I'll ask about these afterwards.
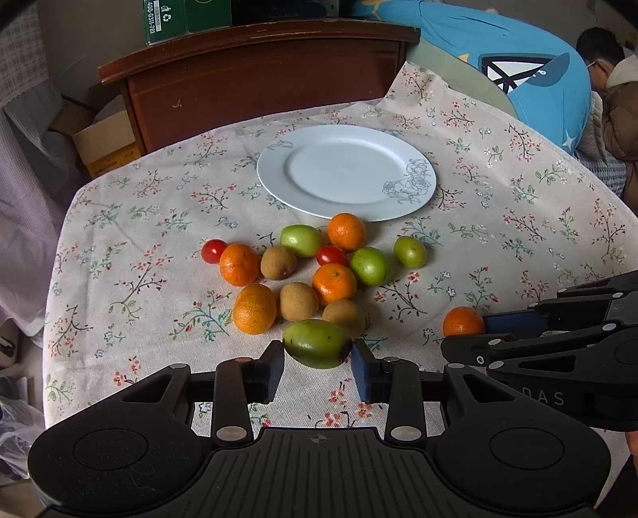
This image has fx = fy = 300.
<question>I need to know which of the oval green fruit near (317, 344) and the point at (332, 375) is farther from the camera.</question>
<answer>Comparing how far the oval green fruit near (317, 344) and the point at (332, 375) are from the camera, the farther is the point at (332, 375).</answer>
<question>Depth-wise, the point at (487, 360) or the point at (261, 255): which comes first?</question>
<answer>Of the point at (487, 360) and the point at (261, 255), the camera is closer to the point at (487, 360).</answer>
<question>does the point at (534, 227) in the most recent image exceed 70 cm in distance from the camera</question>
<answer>no</answer>
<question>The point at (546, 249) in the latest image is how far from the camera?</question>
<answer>The point at (546, 249) in the latest image sits 26.1 cm from the camera.</answer>
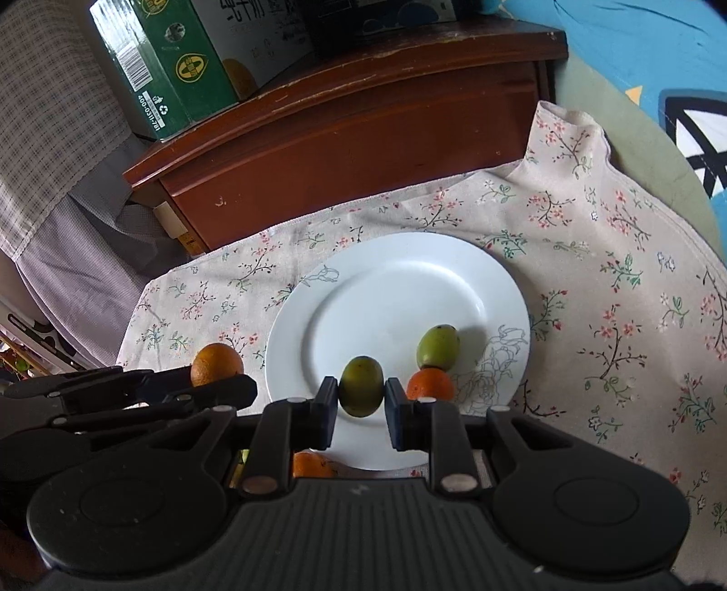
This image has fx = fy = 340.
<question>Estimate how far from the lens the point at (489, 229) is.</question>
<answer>The distance from the camera to the point at (489, 229) comes out to 29.4 cm.</answer>
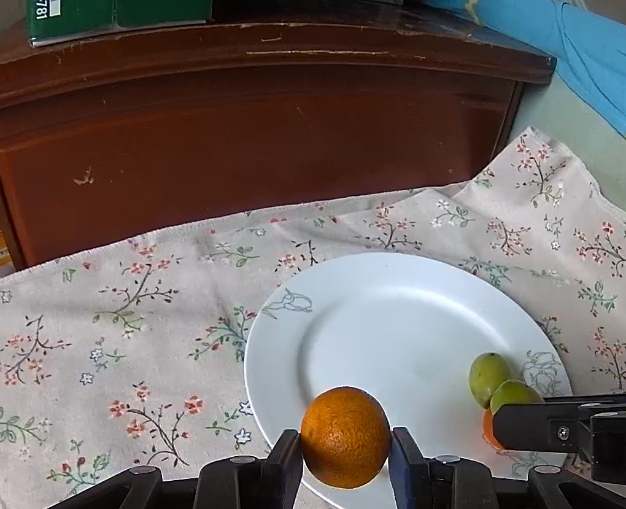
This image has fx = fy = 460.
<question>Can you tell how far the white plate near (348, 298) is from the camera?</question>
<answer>The white plate near (348, 298) is at a depth of 30.5 cm.</answer>
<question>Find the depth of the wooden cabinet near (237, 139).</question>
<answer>From the look of it, the wooden cabinet near (237, 139) is 32.1 cm from the camera.</answer>
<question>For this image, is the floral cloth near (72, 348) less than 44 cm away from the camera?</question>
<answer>yes</answer>
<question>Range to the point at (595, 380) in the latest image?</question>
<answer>The range from the camera to the point at (595, 380) in the latest image is 27.2 cm.</answer>
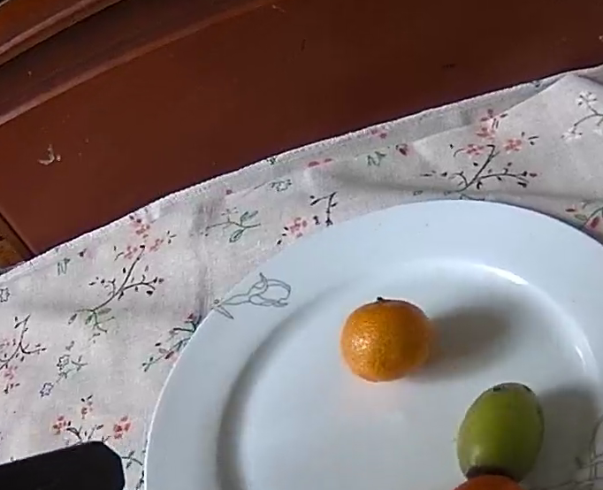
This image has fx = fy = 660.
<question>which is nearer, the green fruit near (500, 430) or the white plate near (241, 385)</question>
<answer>Of the green fruit near (500, 430) and the white plate near (241, 385), the one in front from the camera's view is the green fruit.</answer>
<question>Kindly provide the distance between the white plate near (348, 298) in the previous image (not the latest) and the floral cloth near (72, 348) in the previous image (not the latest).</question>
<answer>The straight-line distance between the white plate near (348, 298) in the previous image (not the latest) and the floral cloth near (72, 348) in the previous image (not the latest) is 18.6 cm.</answer>
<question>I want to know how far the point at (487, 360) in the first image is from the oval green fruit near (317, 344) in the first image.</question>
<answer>In the real scene, the point at (487, 360) in the first image and the oval green fruit near (317, 344) in the first image are separated by 9.0 cm, point to point.</answer>
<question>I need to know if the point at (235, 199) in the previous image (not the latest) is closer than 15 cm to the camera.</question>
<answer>no</answer>
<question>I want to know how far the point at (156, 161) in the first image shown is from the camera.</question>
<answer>The point at (156, 161) in the first image shown lies at roughly 35.1 cm from the camera.</answer>
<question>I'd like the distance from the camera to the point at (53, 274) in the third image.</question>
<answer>The point at (53, 274) in the third image is at a depth of 30.0 cm.</answer>
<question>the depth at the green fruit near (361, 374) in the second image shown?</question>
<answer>The z-distance from the camera to the green fruit near (361, 374) in the second image shown is 13.6 cm.</answer>
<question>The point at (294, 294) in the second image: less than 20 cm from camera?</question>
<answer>no</answer>
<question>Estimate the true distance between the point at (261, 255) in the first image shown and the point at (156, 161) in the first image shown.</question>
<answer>The 3D distance between the point at (261, 255) in the first image shown and the point at (156, 161) in the first image shown comes to 25.2 cm.</answer>
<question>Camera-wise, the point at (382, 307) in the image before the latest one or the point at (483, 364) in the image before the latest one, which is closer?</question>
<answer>Of the two, the point at (382, 307) in the image before the latest one and the point at (483, 364) in the image before the latest one, the one nearest the camera is the point at (483, 364) in the image before the latest one.</answer>
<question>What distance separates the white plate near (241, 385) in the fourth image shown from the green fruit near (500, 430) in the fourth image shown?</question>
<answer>Going straight from the white plate near (241, 385) in the fourth image shown to the green fruit near (500, 430) in the fourth image shown covers 11.7 cm.</answer>
